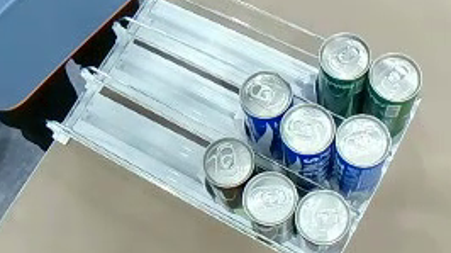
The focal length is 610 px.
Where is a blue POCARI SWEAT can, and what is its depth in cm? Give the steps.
Pixel: (361, 141)
Edges: (334, 154), (387, 158)
Span in pixels = √((387 − 334)² + (158 − 154)²) = 53 px
Actual span ≈ 5.0 cm
Depth = focal length × actual span ÷ span in pixels = 610 × 5.0 ÷ 53 = 57.5 cm
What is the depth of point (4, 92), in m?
0.51
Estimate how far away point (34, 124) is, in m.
1.07
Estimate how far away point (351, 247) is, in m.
0.66
